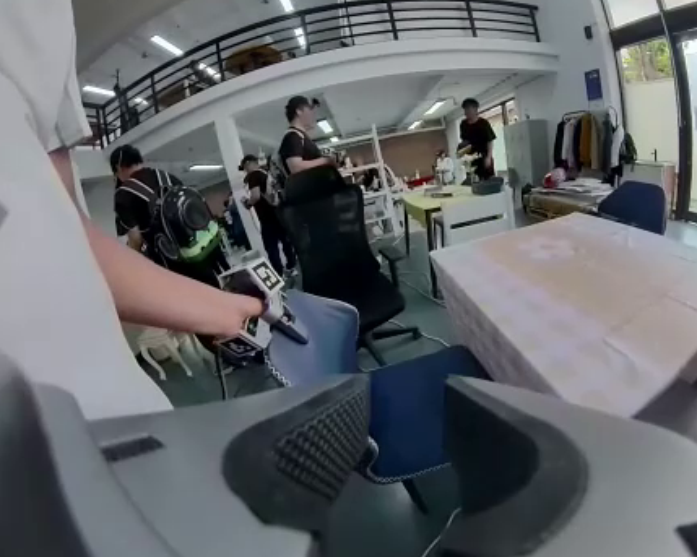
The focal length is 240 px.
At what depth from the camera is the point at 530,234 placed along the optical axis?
67.2 cm

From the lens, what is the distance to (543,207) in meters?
2.572

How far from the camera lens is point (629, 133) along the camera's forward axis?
1501mm

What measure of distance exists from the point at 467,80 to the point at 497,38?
116.7cm

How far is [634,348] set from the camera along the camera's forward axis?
20.8 cm

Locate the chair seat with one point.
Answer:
[402,406]

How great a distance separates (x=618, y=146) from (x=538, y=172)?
1.829 metres

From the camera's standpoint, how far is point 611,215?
819mm

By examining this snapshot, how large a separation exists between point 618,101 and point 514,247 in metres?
3.890

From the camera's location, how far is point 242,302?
0.405 meters

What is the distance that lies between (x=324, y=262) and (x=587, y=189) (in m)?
3.065

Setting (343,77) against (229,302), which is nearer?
(229,302)

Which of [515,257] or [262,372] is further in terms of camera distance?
[262,372]

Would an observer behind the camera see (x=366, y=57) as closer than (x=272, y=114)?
Yes

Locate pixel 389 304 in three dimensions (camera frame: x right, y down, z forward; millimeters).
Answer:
(193, 128, 1185)

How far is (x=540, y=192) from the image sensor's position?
2.606 meters

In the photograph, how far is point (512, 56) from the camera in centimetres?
234.0

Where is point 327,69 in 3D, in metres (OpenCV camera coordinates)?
(-0.425, -2.699, 2.650)
